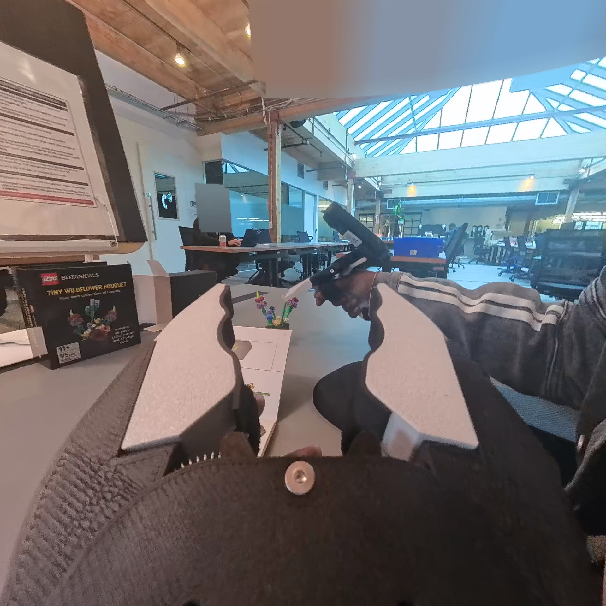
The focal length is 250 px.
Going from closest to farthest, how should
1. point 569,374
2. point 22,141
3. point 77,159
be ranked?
point 569,374, point 22,141, point 77,159

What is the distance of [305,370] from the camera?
35.0cm

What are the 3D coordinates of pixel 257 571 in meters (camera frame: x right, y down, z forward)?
(-0.007, 0.041, 0.039)

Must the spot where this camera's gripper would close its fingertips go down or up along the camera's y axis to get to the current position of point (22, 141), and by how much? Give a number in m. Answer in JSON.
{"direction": "up", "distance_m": 0.235}

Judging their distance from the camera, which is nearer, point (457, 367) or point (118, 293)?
point (457, 367)

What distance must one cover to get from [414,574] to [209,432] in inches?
1.95

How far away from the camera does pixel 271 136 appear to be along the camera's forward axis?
4.54m

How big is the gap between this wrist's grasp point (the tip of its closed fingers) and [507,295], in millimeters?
302

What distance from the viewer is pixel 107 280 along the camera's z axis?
373 millimetres

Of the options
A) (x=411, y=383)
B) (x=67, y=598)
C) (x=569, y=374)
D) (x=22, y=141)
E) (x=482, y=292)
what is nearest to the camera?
(x=67, y=598)

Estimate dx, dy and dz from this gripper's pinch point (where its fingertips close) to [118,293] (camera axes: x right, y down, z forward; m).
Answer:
(-0.281, -0.005, 0.244)

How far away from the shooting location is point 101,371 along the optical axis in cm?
33.5

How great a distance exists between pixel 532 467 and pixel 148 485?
0.264 ft

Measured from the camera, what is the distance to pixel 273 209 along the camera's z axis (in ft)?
15.97

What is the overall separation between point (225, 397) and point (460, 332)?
34.0cm

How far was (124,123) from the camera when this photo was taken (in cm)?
408.4

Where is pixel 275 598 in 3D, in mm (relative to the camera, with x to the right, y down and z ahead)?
(-4, 43, 37)

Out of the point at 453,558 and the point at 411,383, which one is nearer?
the point at 453,558

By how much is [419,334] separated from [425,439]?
0.04 meters

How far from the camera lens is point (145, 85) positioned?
412.1 cm

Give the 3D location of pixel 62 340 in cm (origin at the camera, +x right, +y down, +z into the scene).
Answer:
(-32.2, 5.0, 34.1)

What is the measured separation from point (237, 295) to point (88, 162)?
45.9cm

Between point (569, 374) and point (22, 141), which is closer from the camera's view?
point (569, 374)

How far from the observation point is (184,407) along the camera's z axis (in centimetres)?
6.7

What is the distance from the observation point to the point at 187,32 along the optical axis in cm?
293.1

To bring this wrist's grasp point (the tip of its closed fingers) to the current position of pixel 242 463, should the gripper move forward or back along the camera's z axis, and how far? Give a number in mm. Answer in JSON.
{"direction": "back", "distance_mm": 92}
